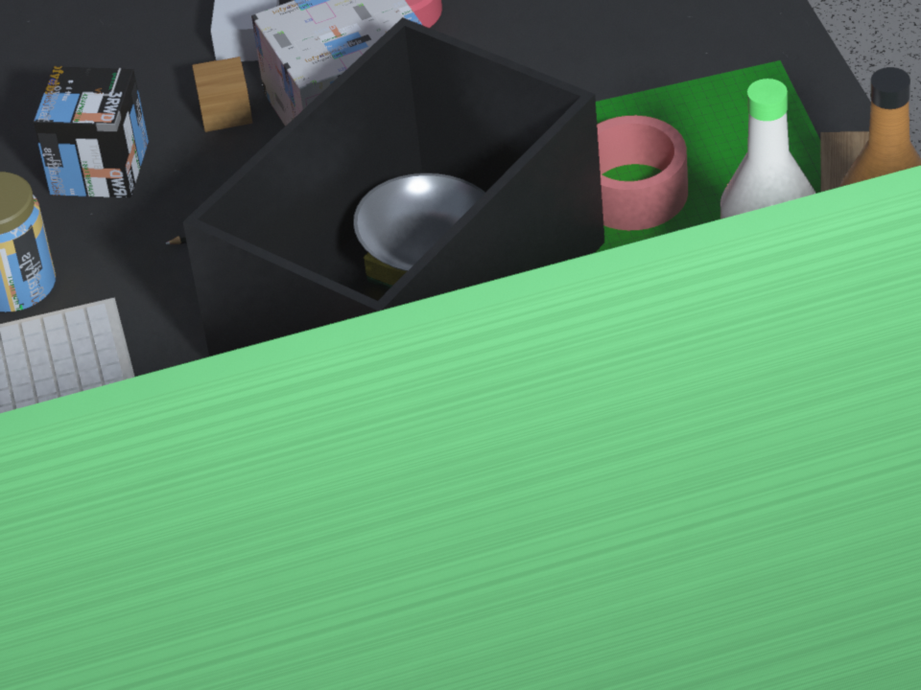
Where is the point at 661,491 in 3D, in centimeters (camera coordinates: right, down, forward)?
(13.9, 10.1, 216.4)

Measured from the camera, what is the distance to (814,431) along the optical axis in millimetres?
2169

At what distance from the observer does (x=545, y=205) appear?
8.544 ft

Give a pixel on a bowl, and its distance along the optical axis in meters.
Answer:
[411, 216], 2.707 meters

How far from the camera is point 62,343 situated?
8.751 feet

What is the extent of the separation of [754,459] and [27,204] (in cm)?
77.9

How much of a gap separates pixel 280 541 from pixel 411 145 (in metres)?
0.756

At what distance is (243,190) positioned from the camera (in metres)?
2.574

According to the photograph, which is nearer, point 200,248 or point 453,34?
point 200,248

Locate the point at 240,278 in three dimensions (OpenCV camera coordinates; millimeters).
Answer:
(-178, -54, 2534)

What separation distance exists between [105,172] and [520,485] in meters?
0.806

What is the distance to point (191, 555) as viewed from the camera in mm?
2068

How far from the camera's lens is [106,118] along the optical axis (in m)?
2.758

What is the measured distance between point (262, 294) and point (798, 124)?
1.853ft

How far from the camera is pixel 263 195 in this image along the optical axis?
2.602 m

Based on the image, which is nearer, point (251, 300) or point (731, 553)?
point (731, 553)

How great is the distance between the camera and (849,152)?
8.832 feet

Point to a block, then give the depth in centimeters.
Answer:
(223,94), 284.3 centimeters

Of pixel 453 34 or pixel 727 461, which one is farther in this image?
pixel 453 34
